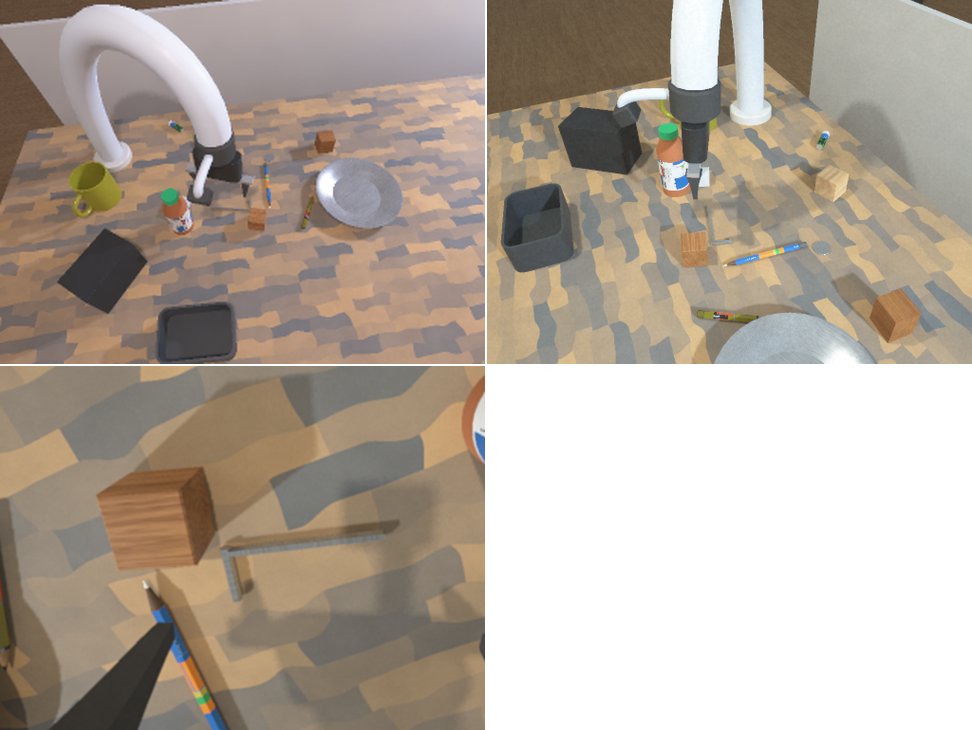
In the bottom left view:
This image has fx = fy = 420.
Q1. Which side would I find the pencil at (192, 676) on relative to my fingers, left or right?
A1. left

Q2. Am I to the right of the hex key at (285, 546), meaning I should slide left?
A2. Yes

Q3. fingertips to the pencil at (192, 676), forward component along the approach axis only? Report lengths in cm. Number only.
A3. 7.8

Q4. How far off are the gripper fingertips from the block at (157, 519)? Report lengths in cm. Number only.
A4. 8.8

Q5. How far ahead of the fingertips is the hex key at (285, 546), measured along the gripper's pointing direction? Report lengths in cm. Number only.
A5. 8.4

